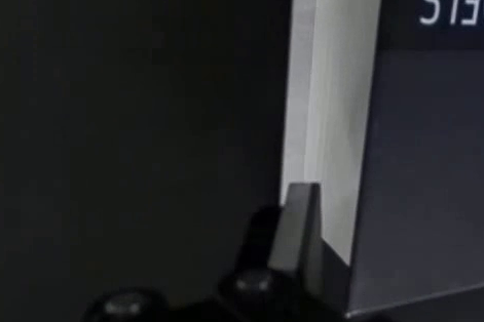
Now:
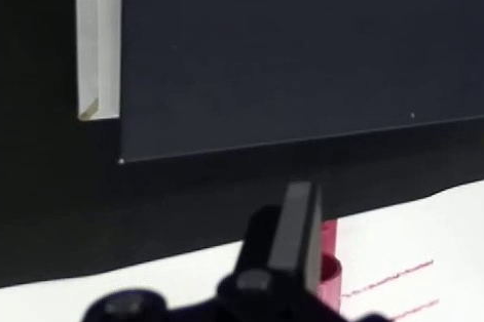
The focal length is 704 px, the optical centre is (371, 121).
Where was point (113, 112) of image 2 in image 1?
hidden
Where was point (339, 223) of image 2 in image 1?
out of view
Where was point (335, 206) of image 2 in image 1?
out of view
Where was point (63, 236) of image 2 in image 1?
out of view
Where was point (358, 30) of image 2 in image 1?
out of view
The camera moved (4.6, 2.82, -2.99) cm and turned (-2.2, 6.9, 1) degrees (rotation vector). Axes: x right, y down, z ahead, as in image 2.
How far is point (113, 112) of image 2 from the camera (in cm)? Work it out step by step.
In image 1: hidden, so can't triangulate
Depth ≈ 24.3 cm
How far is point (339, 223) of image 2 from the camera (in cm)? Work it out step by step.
In image 1: out of view, so can't triangulate
Depth ≈ 33.7 cm
